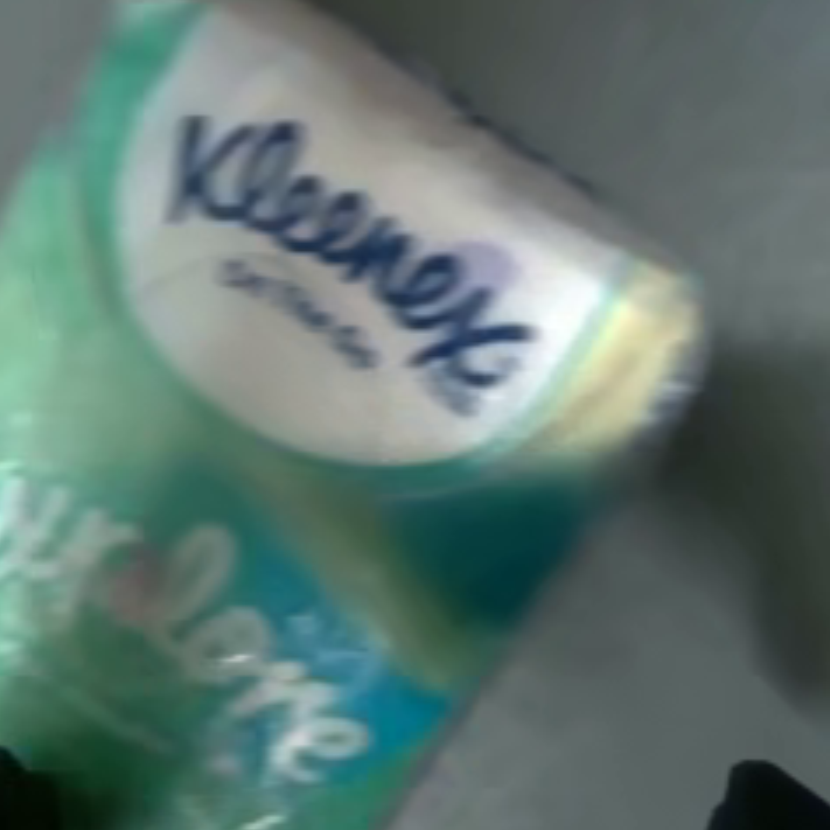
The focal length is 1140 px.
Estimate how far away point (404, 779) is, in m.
0.090
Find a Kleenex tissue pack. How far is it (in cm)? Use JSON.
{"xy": [316, 362], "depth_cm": 8.4}
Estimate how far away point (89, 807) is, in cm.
9.5
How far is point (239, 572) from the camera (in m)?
0.088
